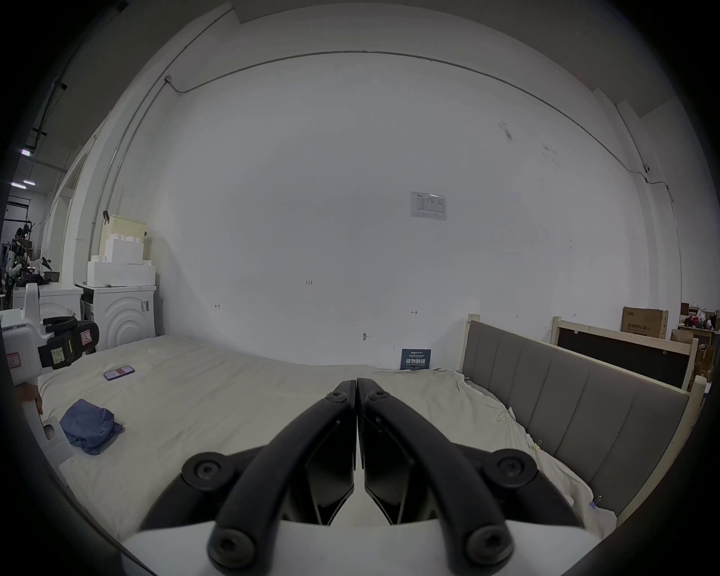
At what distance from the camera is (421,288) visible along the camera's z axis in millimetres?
1191

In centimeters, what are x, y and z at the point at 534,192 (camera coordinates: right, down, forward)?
(132.7, -73.6, 116.1)

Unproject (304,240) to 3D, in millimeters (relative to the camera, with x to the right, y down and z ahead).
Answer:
(-327, -281, 1194)

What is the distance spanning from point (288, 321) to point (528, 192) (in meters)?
1.915

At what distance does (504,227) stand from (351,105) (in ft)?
4.508

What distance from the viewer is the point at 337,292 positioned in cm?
119.7

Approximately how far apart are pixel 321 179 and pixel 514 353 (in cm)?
134.0

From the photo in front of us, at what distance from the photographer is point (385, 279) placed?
46.95 inches

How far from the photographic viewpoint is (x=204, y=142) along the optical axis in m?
1.182

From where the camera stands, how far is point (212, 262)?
120.5 cm

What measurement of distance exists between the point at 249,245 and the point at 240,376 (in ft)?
2.548

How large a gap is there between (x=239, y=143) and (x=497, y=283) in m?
2.060

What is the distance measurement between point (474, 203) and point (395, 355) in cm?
107.8

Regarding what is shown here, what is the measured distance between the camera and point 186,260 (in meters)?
1.211

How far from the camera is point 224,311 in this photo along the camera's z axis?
3.959 ft

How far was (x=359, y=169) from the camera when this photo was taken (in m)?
1.181

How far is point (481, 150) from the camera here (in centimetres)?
116.7

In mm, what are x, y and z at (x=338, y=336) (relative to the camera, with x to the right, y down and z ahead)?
(-129, 273, 1198)
